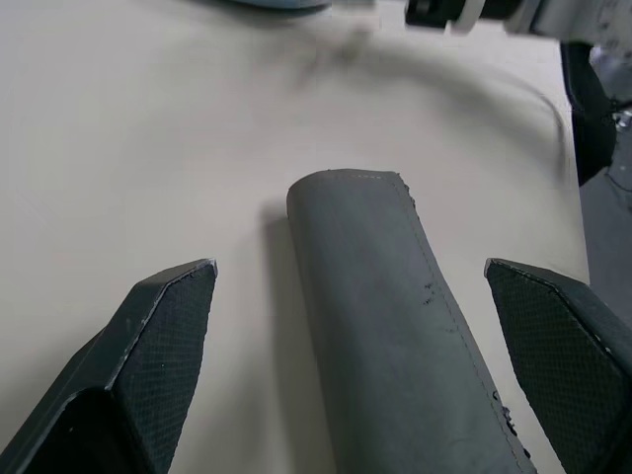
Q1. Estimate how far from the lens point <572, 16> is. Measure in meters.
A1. 0.252 m.

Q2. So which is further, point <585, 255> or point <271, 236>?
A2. Point <585, 255>.

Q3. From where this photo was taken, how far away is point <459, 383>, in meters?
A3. 0.126 m.

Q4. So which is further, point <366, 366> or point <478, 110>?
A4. Point <478, 110>.

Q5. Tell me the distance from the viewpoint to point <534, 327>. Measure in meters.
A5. 0.080 m.

